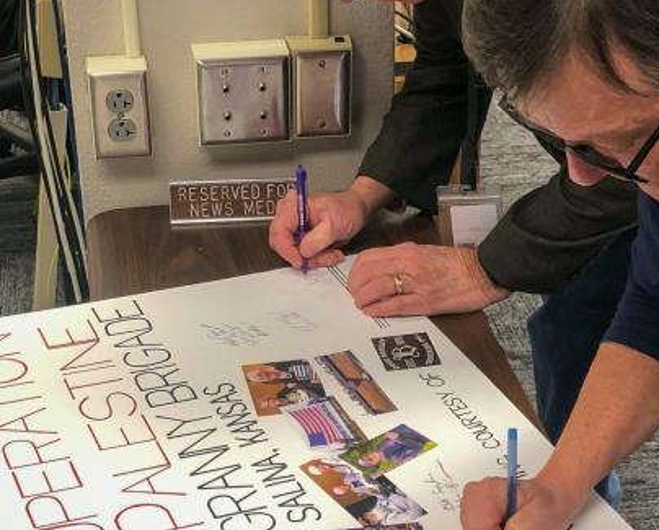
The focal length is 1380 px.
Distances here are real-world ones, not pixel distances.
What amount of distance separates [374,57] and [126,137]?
0.29 meters

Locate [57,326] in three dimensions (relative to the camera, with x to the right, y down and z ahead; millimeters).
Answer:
(-259, 60, 1369)

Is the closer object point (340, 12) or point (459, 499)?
point (459, 499)

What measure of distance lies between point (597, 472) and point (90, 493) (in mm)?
405

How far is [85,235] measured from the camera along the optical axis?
1.62 meters

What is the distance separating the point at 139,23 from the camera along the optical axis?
152 centimetres

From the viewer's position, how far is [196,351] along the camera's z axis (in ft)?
4.34

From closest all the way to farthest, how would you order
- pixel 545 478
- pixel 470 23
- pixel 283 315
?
pixel 470 23
pixel 545 478
pixel 283 315

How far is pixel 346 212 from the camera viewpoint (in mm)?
1480

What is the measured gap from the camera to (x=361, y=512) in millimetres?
1097

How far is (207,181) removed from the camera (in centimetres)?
155

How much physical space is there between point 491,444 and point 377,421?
0.10 metres

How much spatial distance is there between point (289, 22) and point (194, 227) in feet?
0.83

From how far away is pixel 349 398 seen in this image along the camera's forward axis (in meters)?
1.24

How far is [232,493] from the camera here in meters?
1.12

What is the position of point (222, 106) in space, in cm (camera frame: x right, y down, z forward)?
(-12, -18, 156)

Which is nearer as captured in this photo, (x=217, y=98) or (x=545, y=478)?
(x=545, y=478)

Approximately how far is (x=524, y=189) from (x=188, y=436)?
7.30 ft

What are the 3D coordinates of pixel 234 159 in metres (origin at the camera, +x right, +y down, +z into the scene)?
(-0.11, -0.12, 1.62)

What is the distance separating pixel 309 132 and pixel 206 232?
174 millimetres

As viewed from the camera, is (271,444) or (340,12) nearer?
(271,444)

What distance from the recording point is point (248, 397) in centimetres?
125

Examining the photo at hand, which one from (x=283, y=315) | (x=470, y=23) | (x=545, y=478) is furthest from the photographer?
(x=283, y=315)
